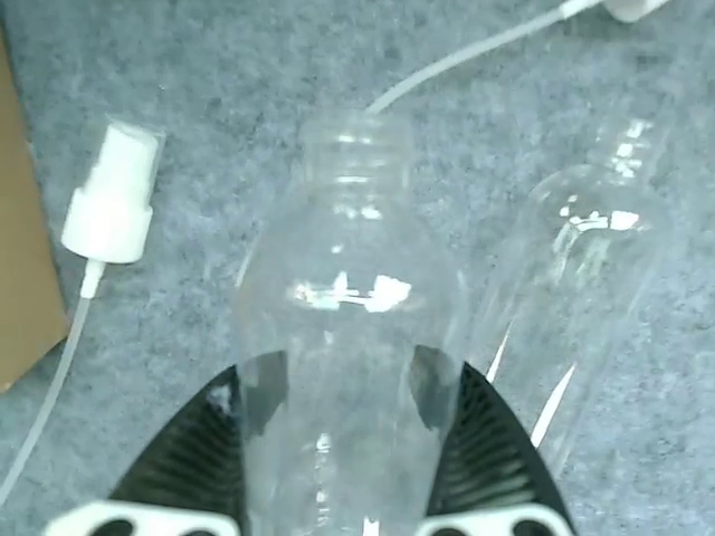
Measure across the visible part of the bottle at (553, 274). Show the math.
Actual size ≈ 5.2 cm
Edge pixels: (501, 250), (631, 311)
Apparent size = √((631 − 501)² + (311 − 250)²) = 144 px
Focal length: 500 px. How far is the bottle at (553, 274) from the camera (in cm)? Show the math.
Depth = focal length × actual size / apparent size = 500 × 5.2 / 144 = 18.1 cm
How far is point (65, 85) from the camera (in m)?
0.154
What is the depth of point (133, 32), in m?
0.150
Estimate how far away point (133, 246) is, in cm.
15.3
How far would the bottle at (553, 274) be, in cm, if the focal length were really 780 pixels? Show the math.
Depth = focal length × actual size / apparent size = 780 × 5.2 / 144 = 28.2 cm
